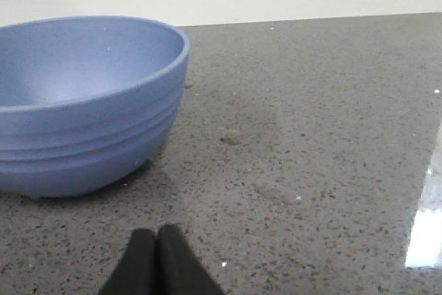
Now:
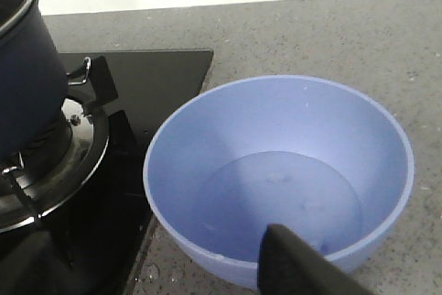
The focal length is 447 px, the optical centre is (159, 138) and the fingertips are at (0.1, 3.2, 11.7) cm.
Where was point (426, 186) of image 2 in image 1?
[222, 127]
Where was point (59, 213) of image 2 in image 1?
out of view
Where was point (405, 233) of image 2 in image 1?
[201, 157]
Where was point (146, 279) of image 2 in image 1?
out of view
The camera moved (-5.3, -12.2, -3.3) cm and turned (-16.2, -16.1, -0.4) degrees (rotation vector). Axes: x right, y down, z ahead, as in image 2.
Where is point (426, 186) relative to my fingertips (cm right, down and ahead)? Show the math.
In image 1: (222, 127)
Lens distortion: small
Corrected for the turn = (222, 127) rotated by (16.2, 16.1, 0.4) degrees = (368, -11)
Shift in y = -11 − 186 = -197 px
Pixels from centre = -11 − 138 = -149 px
Depth = (focal length × move down − pixels from centre × move ahead) ÷ shift = (447 × (-12.2) − (-149) × (-3.3)) ÷ (-197) = (-5453.4 − 491.7) ÷ (-197) = -5945.1 ÷ (-197) = 30.2 cm
Right of the camera = (x − centre x) × depth ÷ focal length = (426 − 159) × 30.2 ÷ 447 = 18.0 cm
Down from the camera = (y − centre y) × depth ÷ focal length = (186 − 138) × 30.2 ÷ 447 = 3.2 cm
From the fingertips = (right, down, depth) − fingertips = (18.0, 3.2, 30.2) − (0.1, 3.2, 11.7) = (17.9, 0.0, 18.5) cm
Between the fingers? no
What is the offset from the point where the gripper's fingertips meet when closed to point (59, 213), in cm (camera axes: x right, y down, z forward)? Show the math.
In image 1: out of view, so can't triangulate
Estimated depth ≈ 35.4 cm
Right of the camera = (x − centre x) × depth ÷ focal length = (59 − 159) × 35.4 ÷ 447 = -7.9 cm
Down from the camera = (y − centre y) × depth ÷ focal length = (213 − 138) × 35.4 ÷ 447 = 5.9 cm
From the fingertips = (right, down, depth) − fingertips = (-7.9, 5.9, 35.4) − (0.1, 3.2, 11.7) = (-8.0, 2.7, 23.7) cm
Between the fingers? no
